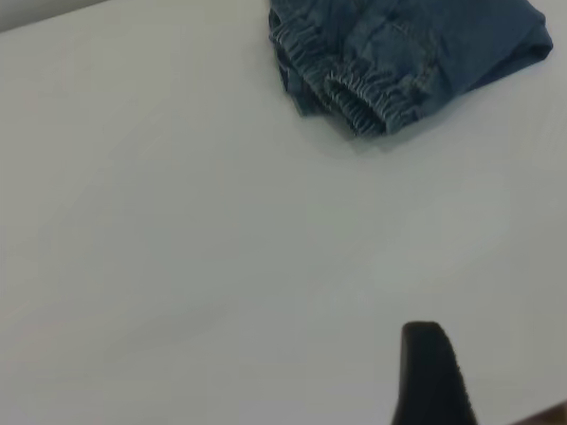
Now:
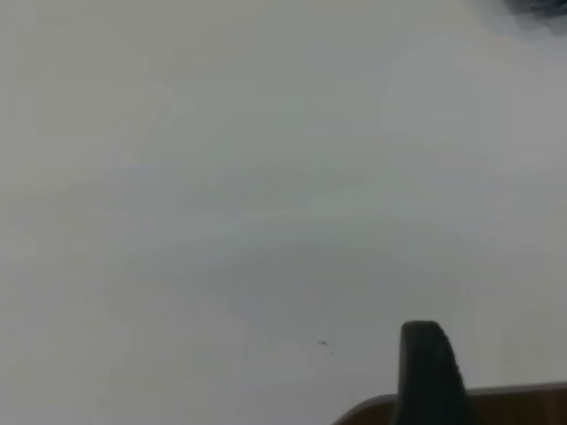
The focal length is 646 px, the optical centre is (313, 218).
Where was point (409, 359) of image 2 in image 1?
on the gripper
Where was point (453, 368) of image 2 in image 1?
on the gripper
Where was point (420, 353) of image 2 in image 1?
on the gripper
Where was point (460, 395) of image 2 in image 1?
on the gripper
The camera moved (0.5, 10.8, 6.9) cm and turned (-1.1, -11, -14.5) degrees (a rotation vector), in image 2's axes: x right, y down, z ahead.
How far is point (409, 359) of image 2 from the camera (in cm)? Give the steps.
Match in image 1: it moves with the camera, so can't triangulate
Estimated depth: about 10.9 cm
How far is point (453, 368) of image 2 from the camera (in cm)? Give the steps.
Match in image 1: it moves with the camera, so can't triangulate
Estimated depth: about 10.5 cm
